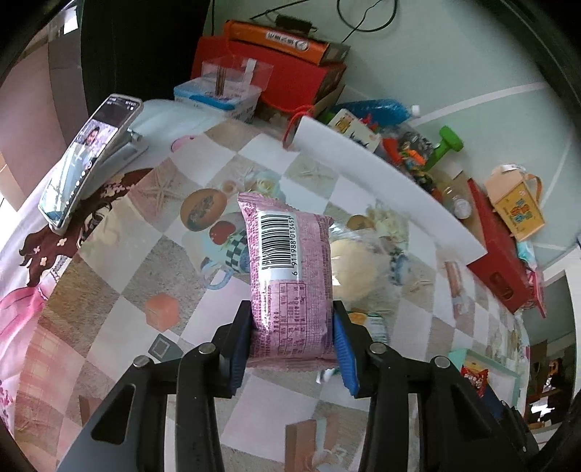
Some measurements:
For the spot at (x=135, y=186) and the spot at (x=377, y=418), which is farther from the camera?
Answer: The spot at (x=135, y=186).
For this image, determine the depth of the spot at (x=290, y=147).
Answer: Around 28.4 centimeters.
The spot at (x=439, y=207) is how far from the camera?
Answer: Around 29.4 centimeters.
Tell me the distance from the viewpoint to the spot at (x=306, y=217).
Answer: Around 11.8 centimeters.
What's the range from the camera to the spot at (x=400, y=82)?
Answer: Around 38.8 centimeters.
If I'm looking through this camera, how far away is the spot at (x=368, y=299)?
Answer: Around 21.8 centimeters.
